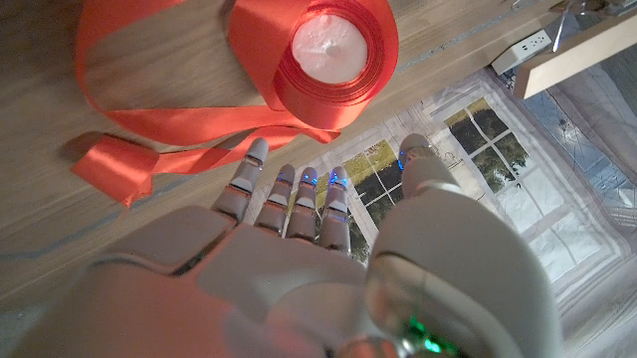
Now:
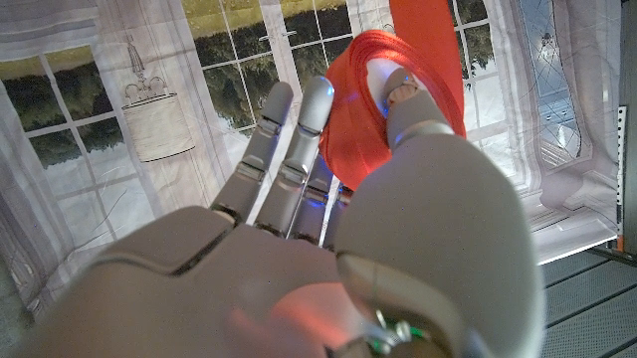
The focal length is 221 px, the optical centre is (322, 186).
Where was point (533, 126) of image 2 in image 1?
[593, 198]
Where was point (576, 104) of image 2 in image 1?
[621, 166]
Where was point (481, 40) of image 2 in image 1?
[511, 146]
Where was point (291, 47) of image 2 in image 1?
[365, 206]
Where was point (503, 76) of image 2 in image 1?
[543, 166]
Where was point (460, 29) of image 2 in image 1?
[491, 144]
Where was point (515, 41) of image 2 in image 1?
[539, 136]
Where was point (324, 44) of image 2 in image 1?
[390, 194]
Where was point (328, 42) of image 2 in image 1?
[392, 191]
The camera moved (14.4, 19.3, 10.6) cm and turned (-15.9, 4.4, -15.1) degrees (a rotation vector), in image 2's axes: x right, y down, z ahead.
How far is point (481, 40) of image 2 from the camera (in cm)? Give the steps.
In image 1: (511, 146)
Lens distortion: small, but non-square pixels can throw off triangulation
Depth ≈ 56.1 cm
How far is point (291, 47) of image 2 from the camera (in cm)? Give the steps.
In image 1: (365, 206)
Lens distortion: small, but non-square pixels can throw off triangulation
Depth ≈ 49.2 cm
